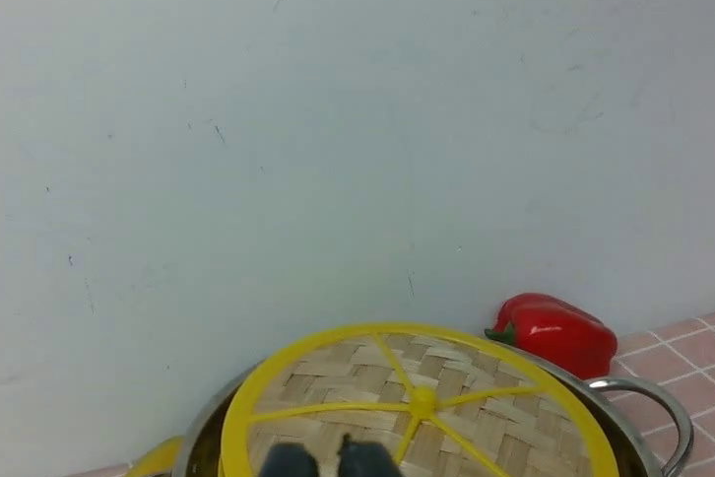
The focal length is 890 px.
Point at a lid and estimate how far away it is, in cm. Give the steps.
Position in the image: (489, 436)
Edge pixels: (222, 435), (616, 476)
Size in pixels = √((616 − 222)² + (476 − 435)²) = 396 px
Real size ≈ 20.9 cm
Depth = focal length × real size / size in pixels = 890 × 20.9 / 396 = 47.0 cm
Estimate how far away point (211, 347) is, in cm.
58.8
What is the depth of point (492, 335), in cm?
66.3
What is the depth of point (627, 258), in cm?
69.9
